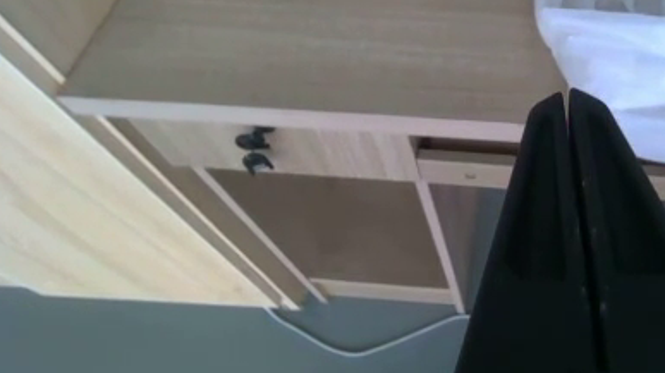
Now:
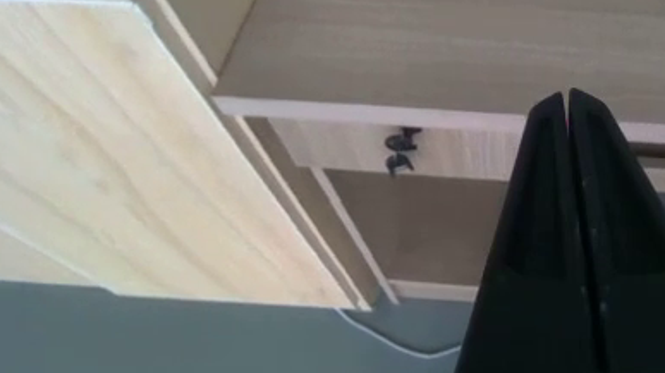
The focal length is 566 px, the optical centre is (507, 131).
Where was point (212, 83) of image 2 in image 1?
[59, 83]
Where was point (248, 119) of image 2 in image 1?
[109, 119]
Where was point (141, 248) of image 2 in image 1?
[47, 247]
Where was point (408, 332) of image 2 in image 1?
[337, 330]
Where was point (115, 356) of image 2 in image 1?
[45, 355]
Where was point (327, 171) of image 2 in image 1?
[209, 170]
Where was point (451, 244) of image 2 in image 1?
[374, 243]
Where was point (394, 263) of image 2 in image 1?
[317, 264]
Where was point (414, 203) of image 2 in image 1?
[341, 202]
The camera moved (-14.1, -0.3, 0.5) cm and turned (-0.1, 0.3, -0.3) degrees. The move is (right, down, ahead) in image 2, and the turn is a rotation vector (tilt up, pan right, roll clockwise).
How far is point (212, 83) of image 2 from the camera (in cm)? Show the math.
Same point in image 1: (59, 83)
Lens distortion: small
With the camera's turn undone = (59, 83) rotated by (0.1, -0.3, 0.3) degrees = (54, 79)
Parallax in x = 54 − 212 = -158 px
Pixels from centre = 54 − 507 = -453 px
Depth = (focal length × move right − pixels from centre × move ahead) ÷ parallax = (566 × (-14.1) − (-453) × 0.5) ÷ (-158) = (-7980.6 − (-226.5)) ÷ (-158) = -7754.1 ÷ (-158) = 49.1 cm
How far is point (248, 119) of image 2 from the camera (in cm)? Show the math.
Same point in image 1: (109, 119)
Lens distortion: small
With the camera's turn undone = (109, 119) rotated by (0.1, -0.3, 0.3) degrees = (105, 116)
Parallax in x = 105 − 248 = -143 px
Pixels from centre = 105 − 507 = -402 px
Depth = (focal length × move right − pixels from centre × move ahead) ÷ parallax = (566 × (-14.1) − (-402) × 0.5) ÷ (-143) = (-7980.6 − (-201)) ÷ (-143) = -7779.6 ÷ (-143) = 54.4 cm
